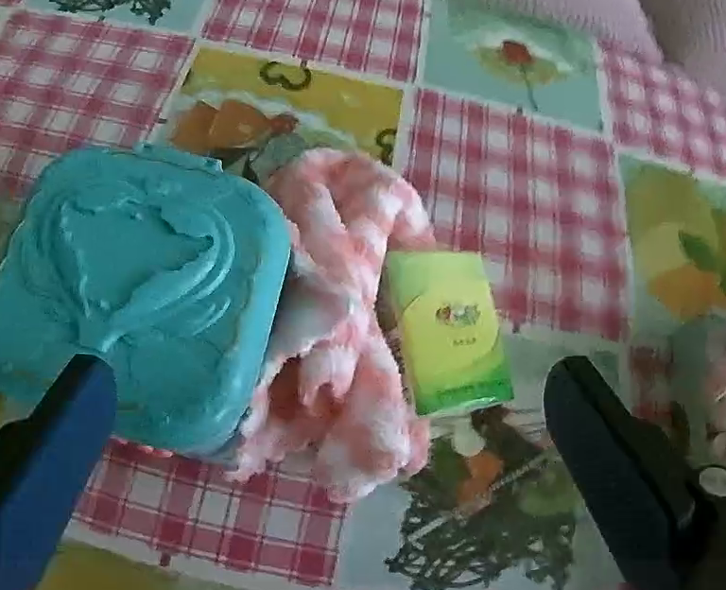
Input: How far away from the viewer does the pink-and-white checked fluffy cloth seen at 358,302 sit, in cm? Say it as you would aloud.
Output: Eighteen centimetres
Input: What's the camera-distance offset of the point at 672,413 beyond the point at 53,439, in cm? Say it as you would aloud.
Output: Sixteen centimetres
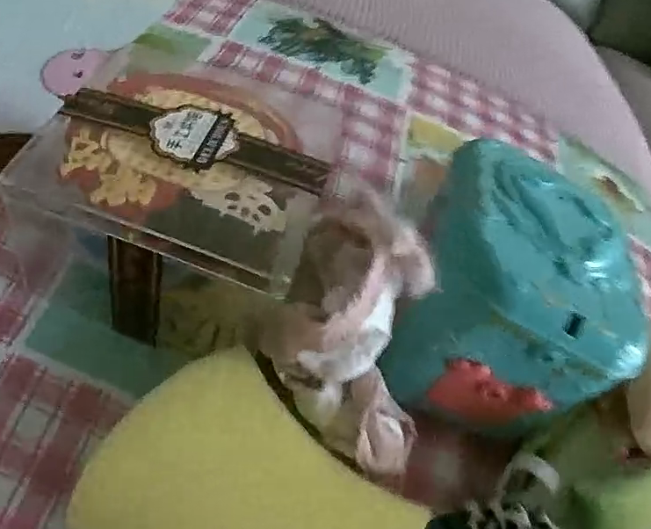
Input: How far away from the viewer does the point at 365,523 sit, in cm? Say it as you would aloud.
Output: Fifteen centimetres
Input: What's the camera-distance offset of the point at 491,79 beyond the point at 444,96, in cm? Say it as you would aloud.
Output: Eight centimetres
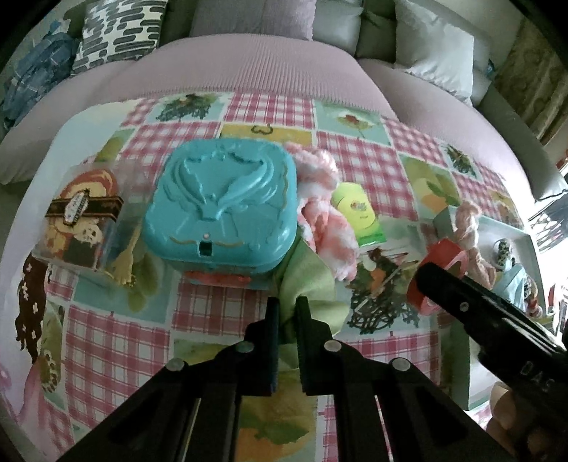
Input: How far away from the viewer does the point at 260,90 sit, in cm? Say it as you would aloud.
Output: Thirty-four centimetres
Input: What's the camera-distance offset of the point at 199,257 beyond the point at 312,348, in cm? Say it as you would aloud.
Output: Two centimetres
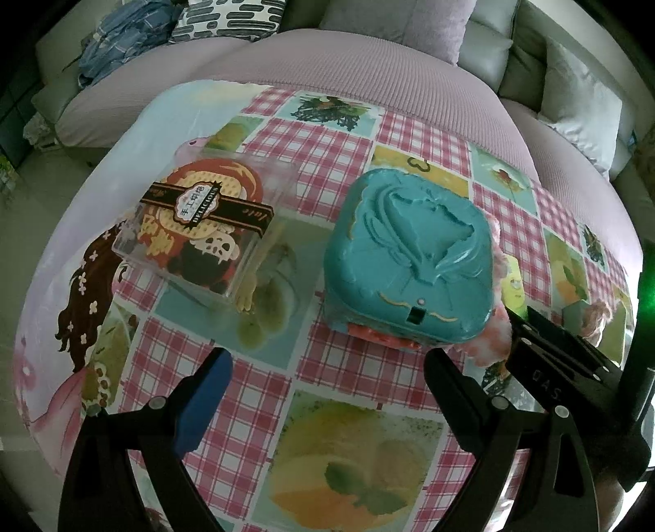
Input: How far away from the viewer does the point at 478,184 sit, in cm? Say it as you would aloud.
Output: Twenty-four centimetres
